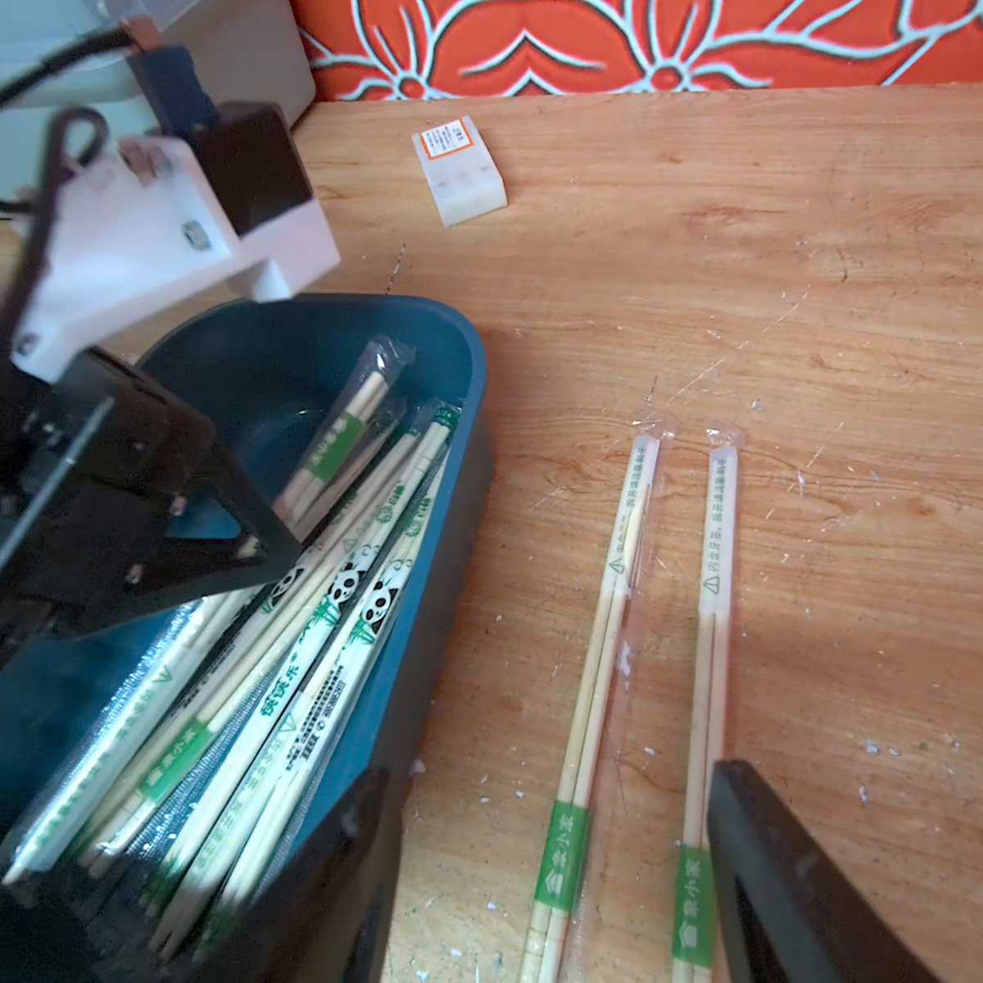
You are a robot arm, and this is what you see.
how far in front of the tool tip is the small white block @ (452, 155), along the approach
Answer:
Approx. 39.4 centimeters
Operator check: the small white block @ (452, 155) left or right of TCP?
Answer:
Left
